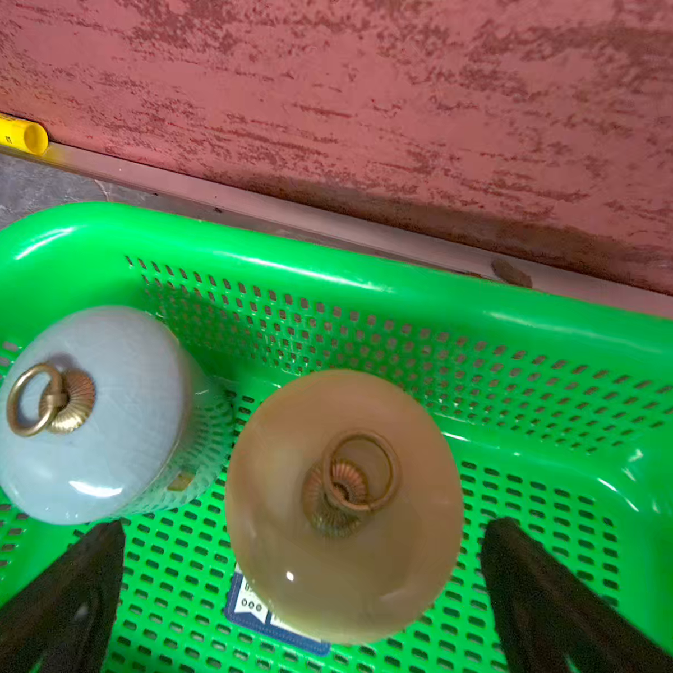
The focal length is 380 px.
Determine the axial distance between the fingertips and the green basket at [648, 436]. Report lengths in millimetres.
66 millimetres

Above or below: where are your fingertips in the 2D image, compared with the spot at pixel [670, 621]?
Above

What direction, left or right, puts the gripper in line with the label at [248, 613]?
Left

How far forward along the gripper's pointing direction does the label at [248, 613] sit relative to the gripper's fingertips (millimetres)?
49 millimetres

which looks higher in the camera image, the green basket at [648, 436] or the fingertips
The green basket at [648, 436]

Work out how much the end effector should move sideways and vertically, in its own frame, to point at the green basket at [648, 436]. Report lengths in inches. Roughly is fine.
Right 6 inches, down 1 inch

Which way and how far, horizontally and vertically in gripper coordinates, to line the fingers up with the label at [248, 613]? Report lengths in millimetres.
Left 25 millimetres, down 118 millimetres

